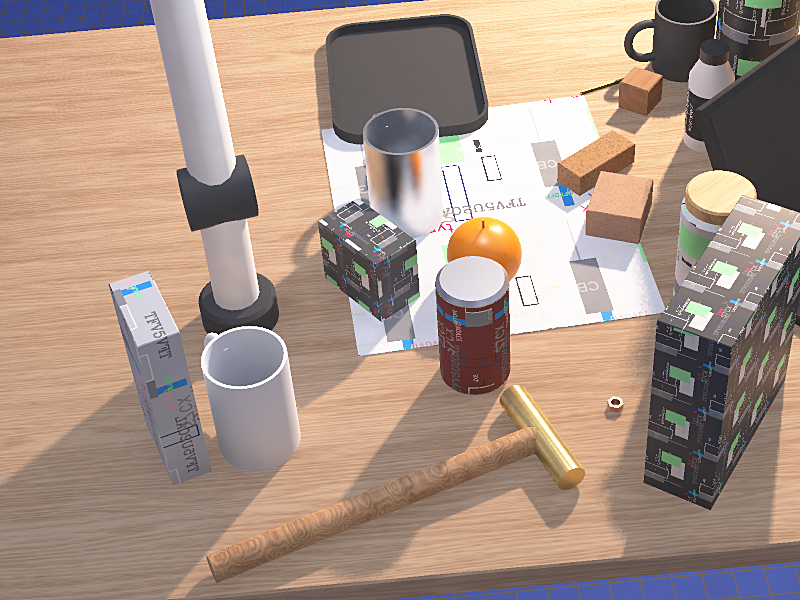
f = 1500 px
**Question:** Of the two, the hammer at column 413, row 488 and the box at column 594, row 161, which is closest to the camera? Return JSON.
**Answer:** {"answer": "hammer"}

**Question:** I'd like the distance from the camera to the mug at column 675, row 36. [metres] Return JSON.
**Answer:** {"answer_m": 1.69}

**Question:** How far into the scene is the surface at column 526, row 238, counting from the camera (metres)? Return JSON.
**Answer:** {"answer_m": 1.55}

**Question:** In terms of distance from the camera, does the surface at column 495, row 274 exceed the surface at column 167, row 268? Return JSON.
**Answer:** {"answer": false}

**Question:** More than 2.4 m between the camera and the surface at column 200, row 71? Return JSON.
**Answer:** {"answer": false}

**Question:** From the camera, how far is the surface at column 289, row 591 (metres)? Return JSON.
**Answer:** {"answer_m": 1.26}

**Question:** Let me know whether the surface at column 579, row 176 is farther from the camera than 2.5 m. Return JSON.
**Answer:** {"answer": false}

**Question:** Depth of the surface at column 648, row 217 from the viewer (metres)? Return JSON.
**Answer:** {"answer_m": 1.56}

